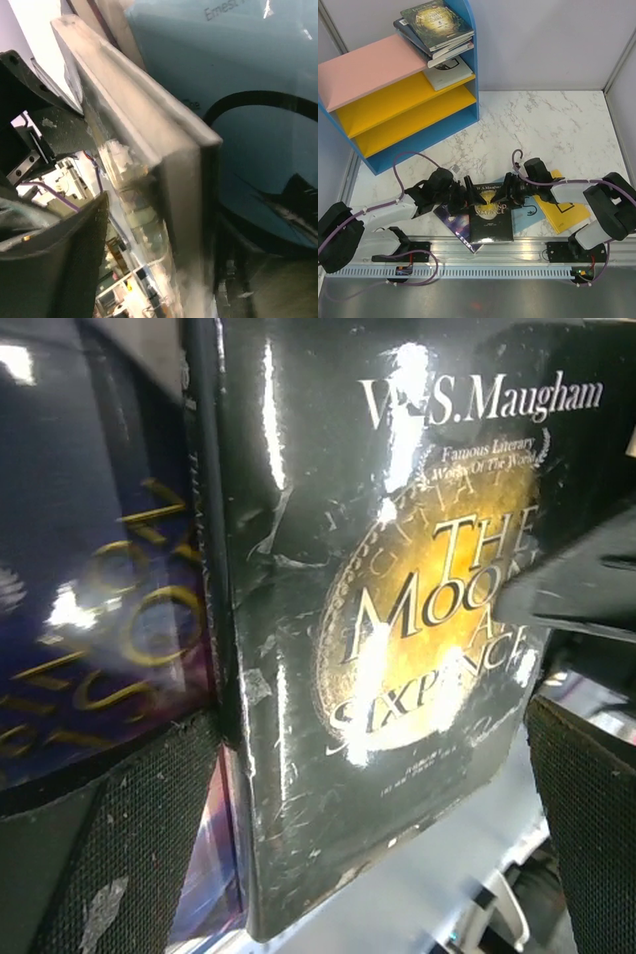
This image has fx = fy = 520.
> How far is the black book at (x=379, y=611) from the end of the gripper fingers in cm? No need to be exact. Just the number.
3
